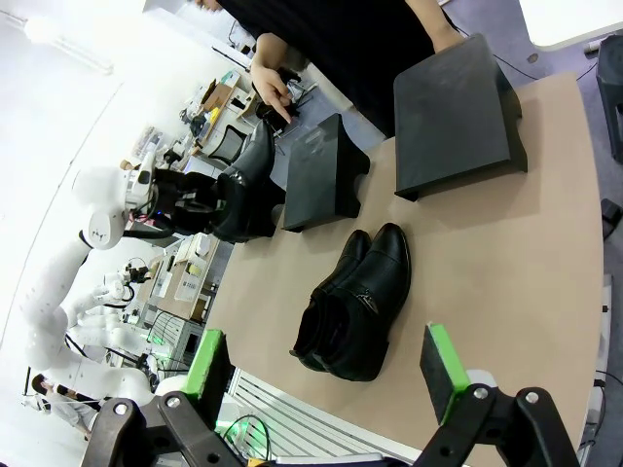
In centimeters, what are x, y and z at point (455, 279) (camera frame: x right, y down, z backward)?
(21.0, 5.8, -48.8)

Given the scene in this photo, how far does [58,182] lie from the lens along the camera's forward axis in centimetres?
426.3

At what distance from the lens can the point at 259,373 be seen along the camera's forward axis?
80.8 cm

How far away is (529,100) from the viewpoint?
484 mm

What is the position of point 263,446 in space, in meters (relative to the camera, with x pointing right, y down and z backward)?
(-0.140, 0.590, -0.884)

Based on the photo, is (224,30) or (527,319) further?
(224,30)

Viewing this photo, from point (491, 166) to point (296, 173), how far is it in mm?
532

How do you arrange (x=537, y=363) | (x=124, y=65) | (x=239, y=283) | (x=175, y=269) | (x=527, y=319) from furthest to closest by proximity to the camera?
(x=124, y=65)
(x=175, y=269)
(x=239, y=283)
(x=527, y=319)
(x=537, y=363)

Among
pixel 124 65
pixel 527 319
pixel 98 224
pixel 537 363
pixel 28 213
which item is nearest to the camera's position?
pixel 537 363

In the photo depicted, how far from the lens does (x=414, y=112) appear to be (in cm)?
57.2

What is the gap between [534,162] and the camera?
44.2 cm

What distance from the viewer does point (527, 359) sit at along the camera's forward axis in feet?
1.14

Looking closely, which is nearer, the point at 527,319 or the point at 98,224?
the point at 527,319

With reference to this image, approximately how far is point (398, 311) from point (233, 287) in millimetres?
751

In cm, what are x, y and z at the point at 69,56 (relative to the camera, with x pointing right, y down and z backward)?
(-395.6, -299.4, -418.8)

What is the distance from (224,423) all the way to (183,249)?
1809 mm

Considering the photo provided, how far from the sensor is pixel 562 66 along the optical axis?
1369 mm

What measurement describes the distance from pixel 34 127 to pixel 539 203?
19.768 feet

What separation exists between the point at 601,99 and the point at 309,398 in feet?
5.69

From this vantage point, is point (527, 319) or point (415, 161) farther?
point (415, 161)

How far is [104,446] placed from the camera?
2.87 inches

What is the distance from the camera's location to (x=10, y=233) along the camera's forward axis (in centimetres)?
363.3

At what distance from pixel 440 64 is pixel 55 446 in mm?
4674
